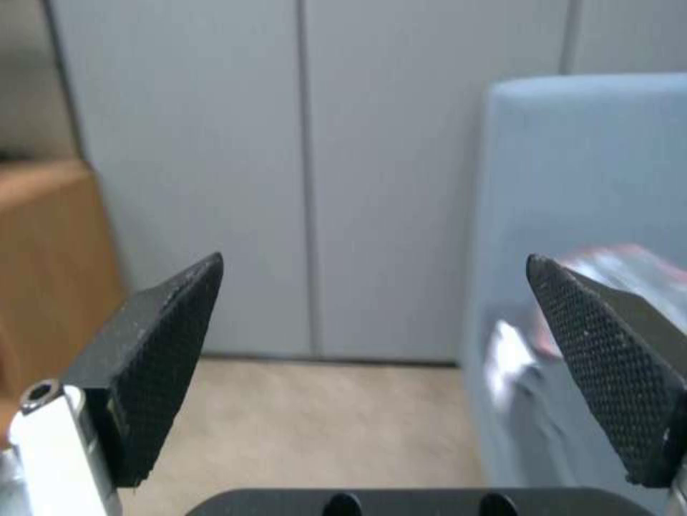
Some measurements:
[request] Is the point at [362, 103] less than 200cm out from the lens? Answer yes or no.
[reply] yes
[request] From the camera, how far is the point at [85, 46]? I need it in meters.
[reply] Its depth is about 0.757m.
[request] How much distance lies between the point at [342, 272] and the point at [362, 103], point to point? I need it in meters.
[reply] Around 0.327m.
